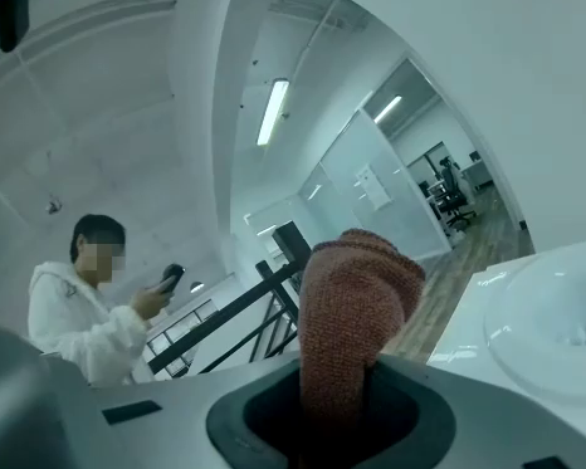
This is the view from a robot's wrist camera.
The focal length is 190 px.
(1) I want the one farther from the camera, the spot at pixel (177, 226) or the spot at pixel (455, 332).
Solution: the spot at pixel (177, 226)
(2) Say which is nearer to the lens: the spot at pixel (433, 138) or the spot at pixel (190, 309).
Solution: the spot at pixel (433, 138)
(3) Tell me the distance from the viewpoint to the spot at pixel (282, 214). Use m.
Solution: 4.21 m
